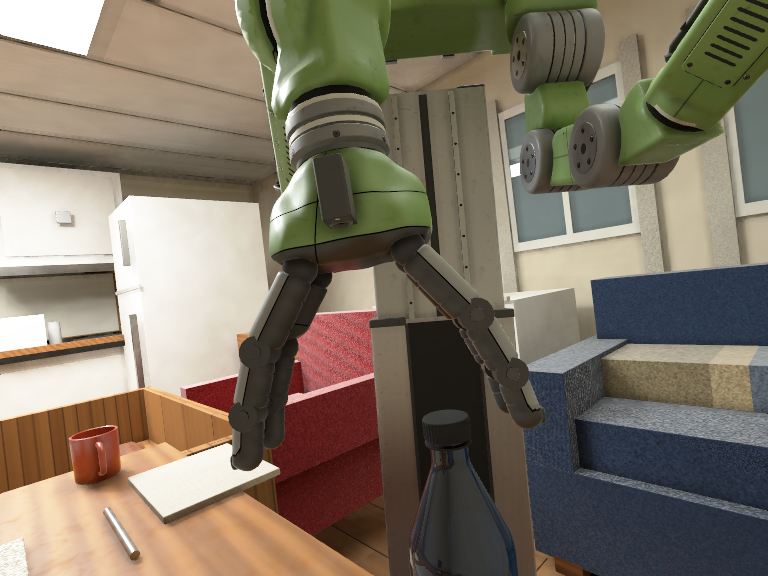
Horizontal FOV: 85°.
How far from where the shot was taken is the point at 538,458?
1495 millimetres

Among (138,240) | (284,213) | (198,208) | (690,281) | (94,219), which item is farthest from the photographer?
(94,219)

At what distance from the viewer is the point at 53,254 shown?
353.8 cm

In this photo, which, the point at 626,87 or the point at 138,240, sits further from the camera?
the point at 138,240

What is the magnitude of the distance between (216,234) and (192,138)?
1.174 meters

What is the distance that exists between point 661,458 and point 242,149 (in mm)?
4310

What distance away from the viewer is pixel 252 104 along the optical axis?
3373 millimetres

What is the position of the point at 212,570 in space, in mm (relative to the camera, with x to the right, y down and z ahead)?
(-202, 332, 489)

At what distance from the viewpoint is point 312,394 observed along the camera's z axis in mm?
1523

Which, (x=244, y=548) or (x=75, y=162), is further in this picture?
(x=75, y=162)

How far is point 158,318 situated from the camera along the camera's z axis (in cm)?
305.1

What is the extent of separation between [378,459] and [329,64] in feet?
5.671

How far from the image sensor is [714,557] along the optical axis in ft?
3.740

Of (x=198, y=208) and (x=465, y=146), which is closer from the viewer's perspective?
(x=465, y=146)

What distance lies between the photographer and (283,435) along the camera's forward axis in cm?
25.9

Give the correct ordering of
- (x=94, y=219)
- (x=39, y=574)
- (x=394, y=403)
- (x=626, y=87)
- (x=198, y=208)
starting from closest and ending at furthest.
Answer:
(x=39, y=574) < (x=394, y=403) < (x=626, y=87) < (x=198, y=208) < (x=94, y=219)

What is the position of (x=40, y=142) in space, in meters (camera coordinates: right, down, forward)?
(-2.983, -1.264, 3.612)

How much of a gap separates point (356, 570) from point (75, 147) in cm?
463.2

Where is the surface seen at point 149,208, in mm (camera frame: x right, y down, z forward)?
(-1731, -587, 3069)

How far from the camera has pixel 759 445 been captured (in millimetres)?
1094

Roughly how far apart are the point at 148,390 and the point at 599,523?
1.962 meters

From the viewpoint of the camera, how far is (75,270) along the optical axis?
4.074 metres

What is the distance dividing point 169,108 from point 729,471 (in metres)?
3.901
